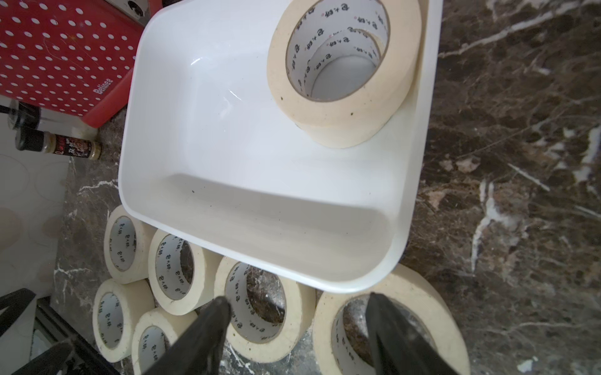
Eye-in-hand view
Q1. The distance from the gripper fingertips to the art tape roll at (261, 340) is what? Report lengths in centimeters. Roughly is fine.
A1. 16 centimetres

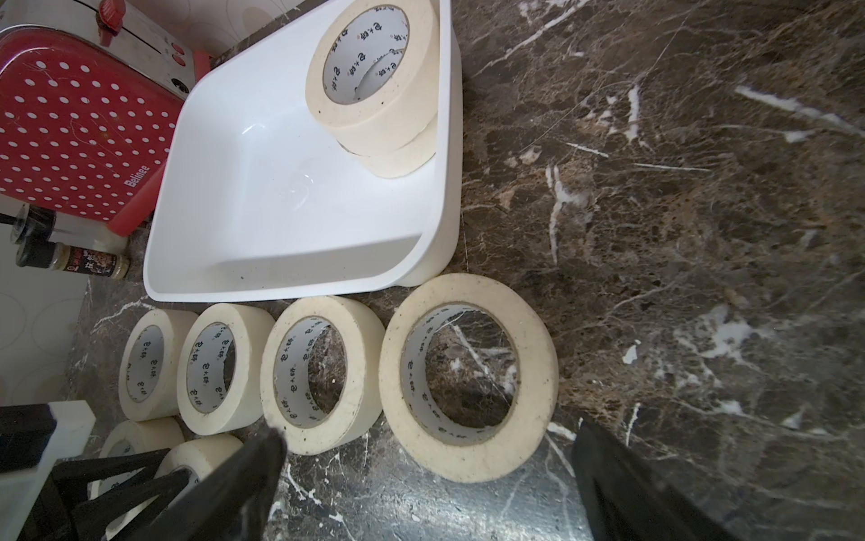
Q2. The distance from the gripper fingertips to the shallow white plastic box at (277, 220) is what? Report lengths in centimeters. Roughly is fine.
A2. 33 centimetres

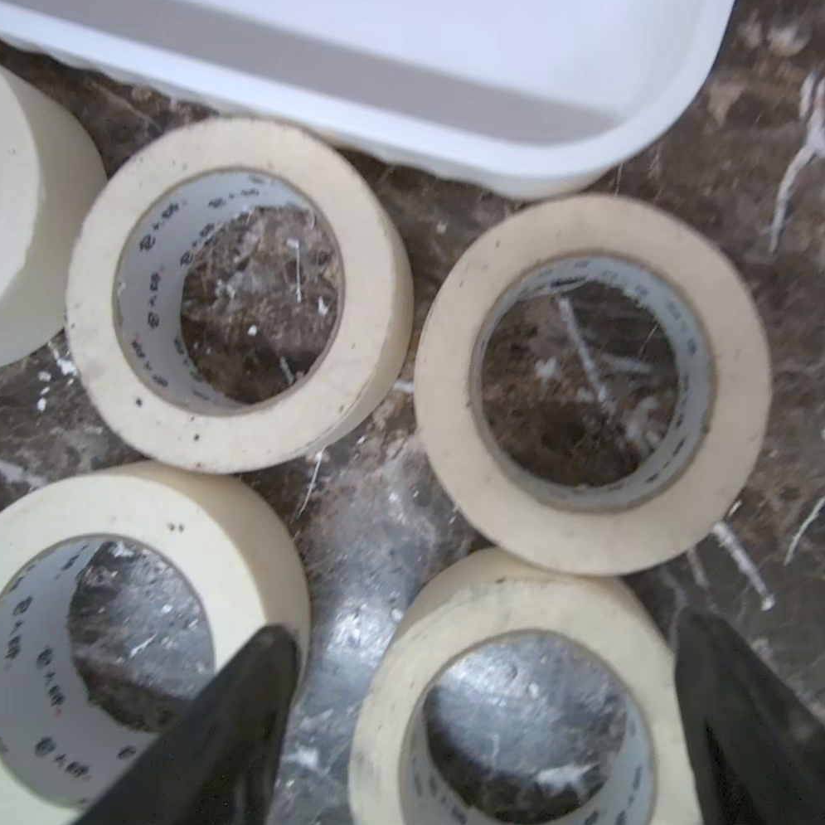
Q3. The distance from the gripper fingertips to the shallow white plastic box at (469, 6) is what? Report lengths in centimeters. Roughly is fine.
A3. 22 centimetres

